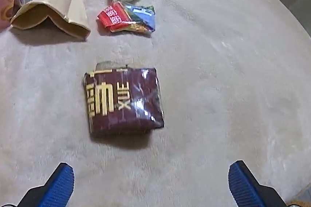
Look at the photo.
(1) how wide would u say the maroon pack at (123,103) is
Solution: About 58 millimeters
(2) camera to the maroon pack at (123,103) distance pls
Solution: About 161 millimeters
(3) Estimate the distance from the camera to the crumpled wrapper at (125,19).
Solution: About 220 millimeters
